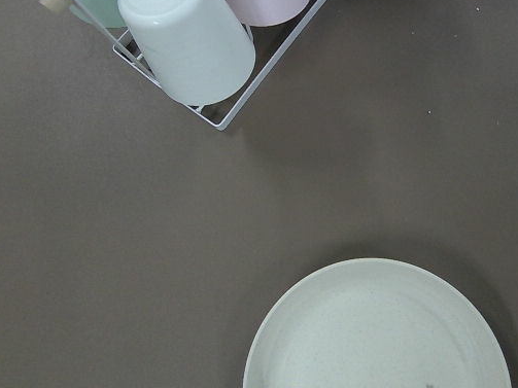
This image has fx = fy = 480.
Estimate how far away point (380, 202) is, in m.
0.413
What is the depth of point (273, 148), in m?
0.429
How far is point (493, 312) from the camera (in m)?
0.387
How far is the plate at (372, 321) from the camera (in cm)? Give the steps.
Real size ≈ 17.1 cm
Opposite edges: (263, 323), (485, 323)
Apparent size = 485 - 263 = 222 px
Depth = focal length · real size / apparent size = 480 · 17.1 / 222 = 37.0 cm
